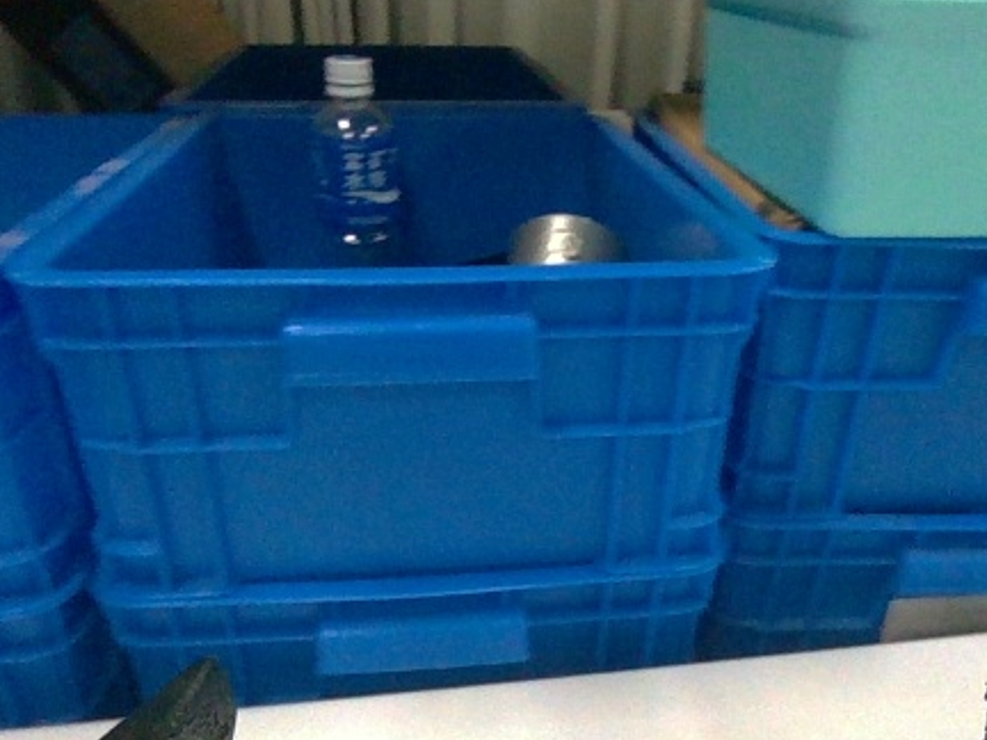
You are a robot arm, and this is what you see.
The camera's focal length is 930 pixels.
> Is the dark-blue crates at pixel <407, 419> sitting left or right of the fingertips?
I'd say left.
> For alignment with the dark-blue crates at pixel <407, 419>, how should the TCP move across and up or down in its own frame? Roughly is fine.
Shift 6 centimetres to the left and 11 centimetres down.
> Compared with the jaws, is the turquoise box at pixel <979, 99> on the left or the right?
Right!
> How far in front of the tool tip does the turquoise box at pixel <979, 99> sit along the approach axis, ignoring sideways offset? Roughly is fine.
Close to 35 centimetres.
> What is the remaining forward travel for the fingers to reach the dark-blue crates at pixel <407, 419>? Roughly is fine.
About 29 centimetres along the axis.
